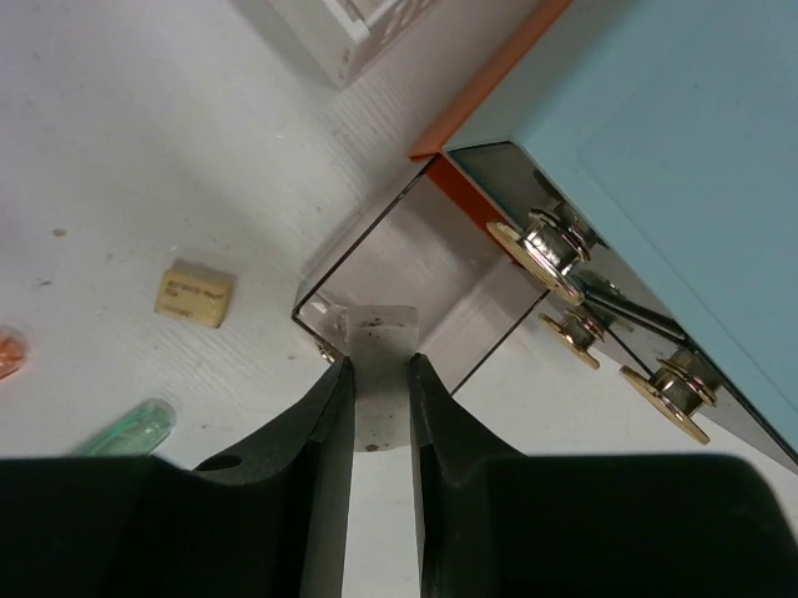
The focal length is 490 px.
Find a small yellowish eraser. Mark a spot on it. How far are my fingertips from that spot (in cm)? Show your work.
Where the fingertips would meet: at (384, 366), depth ≈ 14.9 cm
Small yellowish eraser: at (192, 298), depth ≈ 24.4 cm
Ahead = object depth − fingertip depth = 24.4 − 14.9 = 9.5 cm
Right of the fingertips ≈ -9.9 cm
Down from the fingertips ≈ -2.1 cm
Distance = √(ahead² + right² + down²) = √(9.5² + (-9.9)² + (-2.1)²) = 13.9 cm
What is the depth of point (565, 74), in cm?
11.7
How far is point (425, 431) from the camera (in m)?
0.089
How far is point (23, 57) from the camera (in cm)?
21.8
